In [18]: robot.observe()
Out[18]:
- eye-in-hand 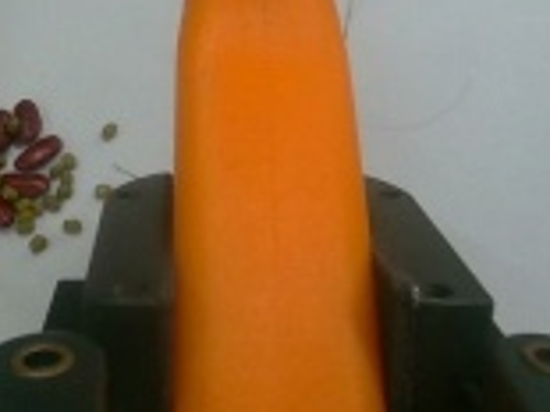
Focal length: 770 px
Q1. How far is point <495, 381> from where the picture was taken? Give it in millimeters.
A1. 74

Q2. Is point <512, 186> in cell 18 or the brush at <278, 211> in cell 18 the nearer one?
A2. brush at <278, 211> in cell 18

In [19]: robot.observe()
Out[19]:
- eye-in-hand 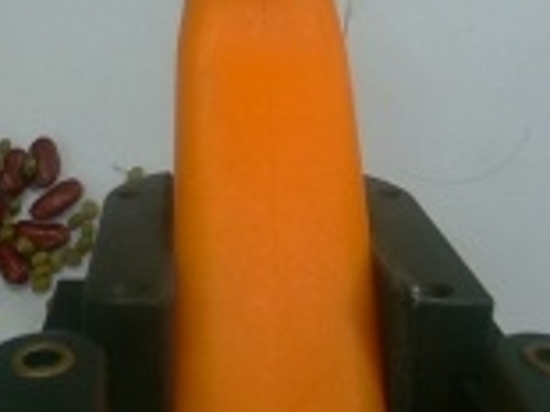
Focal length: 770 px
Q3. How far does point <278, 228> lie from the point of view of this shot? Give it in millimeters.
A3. 89

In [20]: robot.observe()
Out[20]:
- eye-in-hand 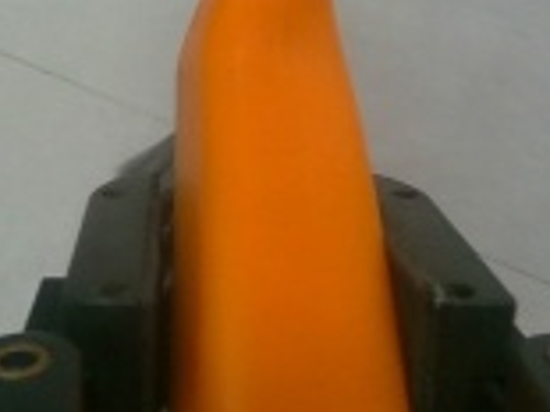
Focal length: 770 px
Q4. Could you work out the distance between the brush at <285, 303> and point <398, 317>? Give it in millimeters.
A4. 12

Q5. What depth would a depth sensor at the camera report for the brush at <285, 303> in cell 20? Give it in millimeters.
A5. 79

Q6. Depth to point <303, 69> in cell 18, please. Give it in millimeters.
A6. 104

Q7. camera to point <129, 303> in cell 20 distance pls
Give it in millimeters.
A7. 74

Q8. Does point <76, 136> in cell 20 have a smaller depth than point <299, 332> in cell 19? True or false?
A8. false

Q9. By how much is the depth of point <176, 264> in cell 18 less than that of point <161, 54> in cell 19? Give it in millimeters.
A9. 159

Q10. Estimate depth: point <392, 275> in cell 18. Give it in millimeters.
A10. 83

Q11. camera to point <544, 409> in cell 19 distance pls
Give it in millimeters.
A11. 67

